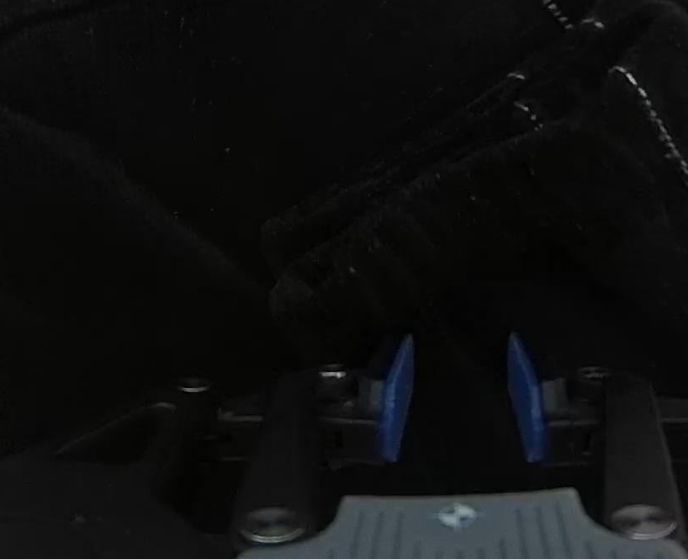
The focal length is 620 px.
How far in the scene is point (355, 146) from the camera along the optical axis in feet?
0.56

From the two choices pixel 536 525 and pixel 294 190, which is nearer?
pixel 536 525

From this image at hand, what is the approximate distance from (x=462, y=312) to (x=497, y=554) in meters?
0.11

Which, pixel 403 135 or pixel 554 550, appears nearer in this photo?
pixel 554 550

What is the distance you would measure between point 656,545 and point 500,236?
115 millimetres

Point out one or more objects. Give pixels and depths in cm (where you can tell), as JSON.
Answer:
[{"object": "rolled hem", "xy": [468, 199], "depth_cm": 15.9}, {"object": "pants", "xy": [215, 6]}]

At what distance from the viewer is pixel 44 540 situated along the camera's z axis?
0.191 ft

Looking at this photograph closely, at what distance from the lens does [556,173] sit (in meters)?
0.15

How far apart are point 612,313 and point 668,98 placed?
0.06 meters

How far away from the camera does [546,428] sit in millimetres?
93

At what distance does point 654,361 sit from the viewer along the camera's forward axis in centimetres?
15.9

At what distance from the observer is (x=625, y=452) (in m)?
0.07

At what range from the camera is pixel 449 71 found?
6.67 inches

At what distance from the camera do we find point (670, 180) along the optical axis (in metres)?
0.15

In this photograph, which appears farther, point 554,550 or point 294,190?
point 294,190

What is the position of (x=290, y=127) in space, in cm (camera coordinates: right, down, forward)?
(-1.6, -4.2, 17.4)

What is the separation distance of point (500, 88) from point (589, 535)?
5.41 inches

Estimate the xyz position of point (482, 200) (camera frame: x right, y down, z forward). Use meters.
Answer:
(0.036, -0.020, 0.159)
